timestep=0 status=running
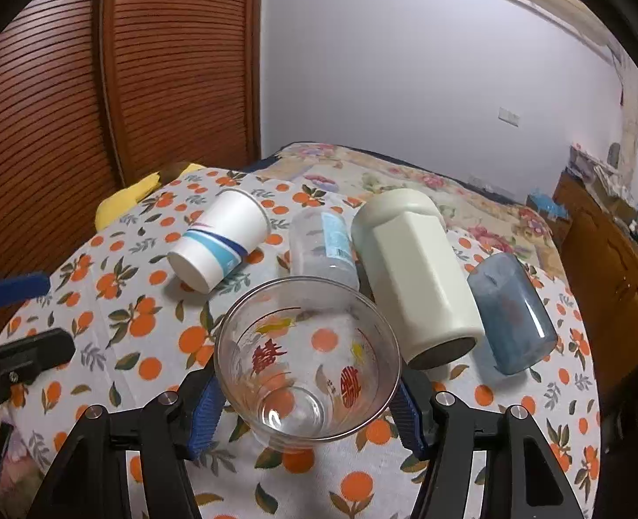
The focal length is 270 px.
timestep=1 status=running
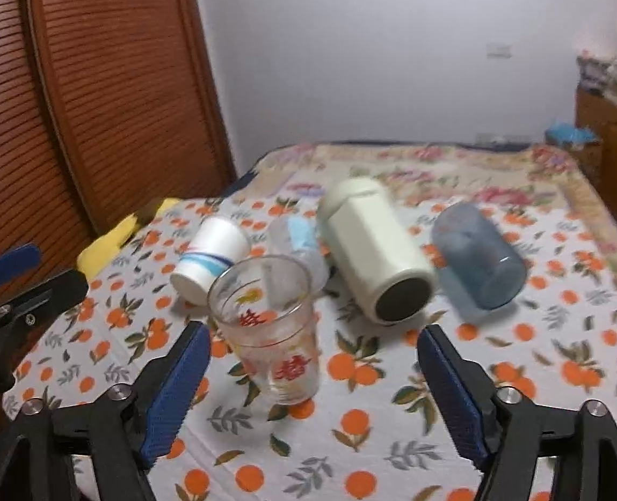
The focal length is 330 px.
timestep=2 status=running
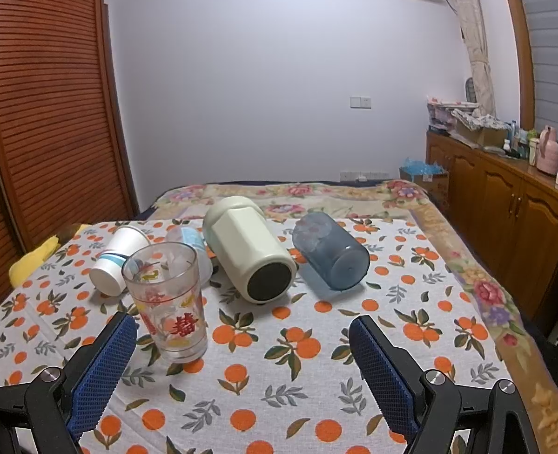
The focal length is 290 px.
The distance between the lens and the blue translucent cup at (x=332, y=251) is 33 cm.
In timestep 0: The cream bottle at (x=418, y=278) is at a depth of 17 cm.
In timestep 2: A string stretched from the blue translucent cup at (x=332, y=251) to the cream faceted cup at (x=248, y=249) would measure 10 cm.
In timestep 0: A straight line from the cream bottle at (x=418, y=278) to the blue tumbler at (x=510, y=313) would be 10 cm long.
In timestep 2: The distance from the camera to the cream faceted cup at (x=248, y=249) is 31 cm.
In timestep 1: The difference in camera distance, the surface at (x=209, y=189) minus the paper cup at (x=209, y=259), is 99 cm.
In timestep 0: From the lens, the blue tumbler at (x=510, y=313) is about 18 cm away.
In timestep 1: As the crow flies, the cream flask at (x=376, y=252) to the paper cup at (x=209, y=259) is 17 cm.
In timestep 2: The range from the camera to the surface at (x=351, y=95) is 202 cm.
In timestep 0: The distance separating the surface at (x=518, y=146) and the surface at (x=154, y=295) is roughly 229 cm.
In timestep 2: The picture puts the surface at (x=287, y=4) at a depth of 170 cm.
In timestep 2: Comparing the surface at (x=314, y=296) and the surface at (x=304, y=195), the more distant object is the surface at (x=304, y=195).
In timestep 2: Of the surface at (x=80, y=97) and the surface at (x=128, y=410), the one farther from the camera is the surface at (x=80, y=97).
